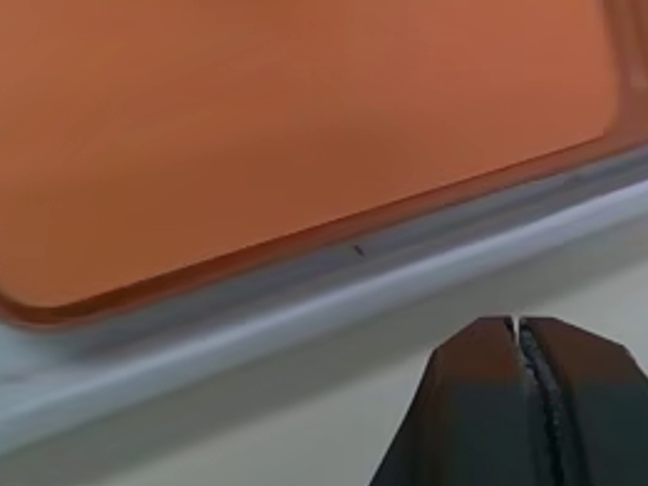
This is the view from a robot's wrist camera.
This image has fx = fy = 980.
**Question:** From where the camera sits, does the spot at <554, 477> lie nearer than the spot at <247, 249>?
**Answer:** Yes

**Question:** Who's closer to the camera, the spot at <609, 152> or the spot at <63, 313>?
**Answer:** The spot at <63, 313>

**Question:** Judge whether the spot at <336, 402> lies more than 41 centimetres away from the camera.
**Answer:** No

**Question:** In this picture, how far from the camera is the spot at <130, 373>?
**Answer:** 16.1 centimetres

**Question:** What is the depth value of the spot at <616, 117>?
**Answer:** 18.0 centimetres

